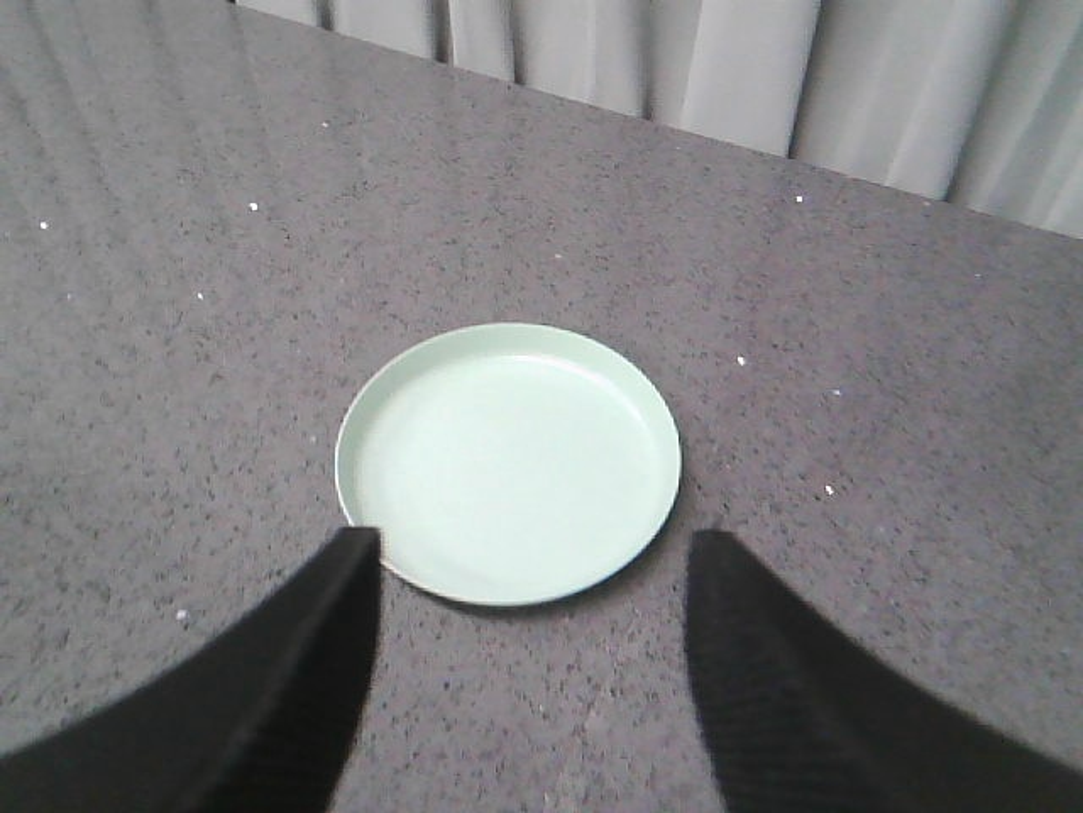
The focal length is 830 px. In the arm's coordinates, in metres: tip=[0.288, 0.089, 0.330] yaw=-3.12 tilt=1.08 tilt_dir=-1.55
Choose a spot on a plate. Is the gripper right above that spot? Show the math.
Plate: at (508, 463)
Spot straight below the gripper: below the picture
Offset right in the picture ≈ -0.009 m
Offset up in the picture ≈ 0.210 m
Picture right, in the arm's axes = (cos(yaw), sin(yaw)) = (cos(-3.12), sin(-3.12)) = (-1.000, -0.022)
Picture up, in the arm's axes = (-sin(yaw), cos(yaw)) = (0.022, -1.000)
Move = offset right × picture right + offset up × picture up = -0.009 × (-1.000, -0.022) + 0.210 × (0.022, -1.000) = (0.014, -0.210) m
Goal = tip + move = (0.288, 0.089) + (0.014, -0.210) = (0.302, -0.121) m
Length of the move = √(0.014² + (-0.210)²) = 0.210 m
Lined up (within 0.02 m)? 0.210 ≥ 0.02, so no
